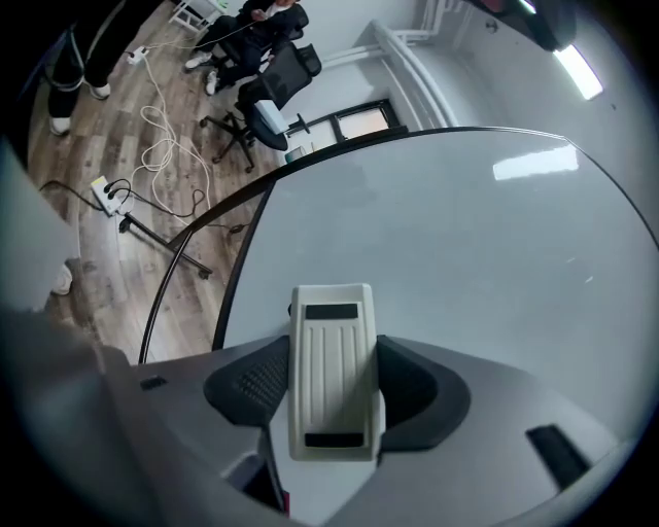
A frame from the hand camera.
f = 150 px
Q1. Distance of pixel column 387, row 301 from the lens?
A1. Roughly 132mm

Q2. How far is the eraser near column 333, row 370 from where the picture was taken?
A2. Roughly 77mm

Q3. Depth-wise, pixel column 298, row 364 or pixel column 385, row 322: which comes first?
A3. Pixel column 298, row 364

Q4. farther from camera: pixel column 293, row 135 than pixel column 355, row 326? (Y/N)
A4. Y

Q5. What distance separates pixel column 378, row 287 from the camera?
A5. Roughly 141mm

